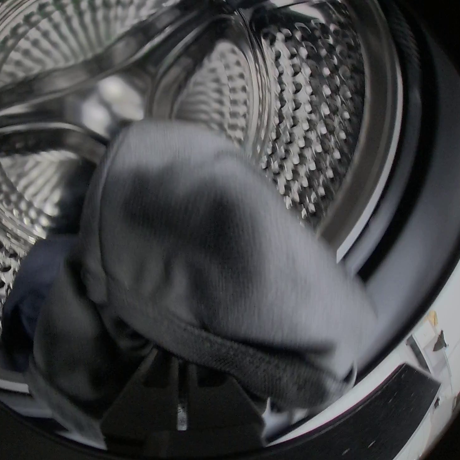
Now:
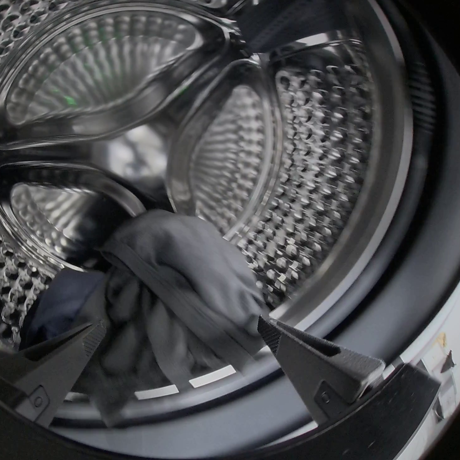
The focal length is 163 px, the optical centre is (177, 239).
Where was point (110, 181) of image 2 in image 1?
[85, 138]
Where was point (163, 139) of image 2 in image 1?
[141, 94]
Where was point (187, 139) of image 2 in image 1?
[167, 90]
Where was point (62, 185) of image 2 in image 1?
[36, 149]
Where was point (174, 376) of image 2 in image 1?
moved
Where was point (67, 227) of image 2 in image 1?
[43, 198]
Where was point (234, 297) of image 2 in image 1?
moved
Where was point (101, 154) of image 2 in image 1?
[74, 111]
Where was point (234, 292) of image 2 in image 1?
moved
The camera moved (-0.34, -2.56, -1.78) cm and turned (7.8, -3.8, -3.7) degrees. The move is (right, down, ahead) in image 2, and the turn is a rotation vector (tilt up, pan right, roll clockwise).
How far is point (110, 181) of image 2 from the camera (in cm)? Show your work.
Match in image 1: (85, 138)
Lens distortion: too large to triangulate
Estimated depth ≈ 20.3 cm
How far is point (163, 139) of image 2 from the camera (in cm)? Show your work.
Match in image 1: (141, 94)
Lens distortion: too large to triangulate
Estimated depth ≈ 18.5 cm
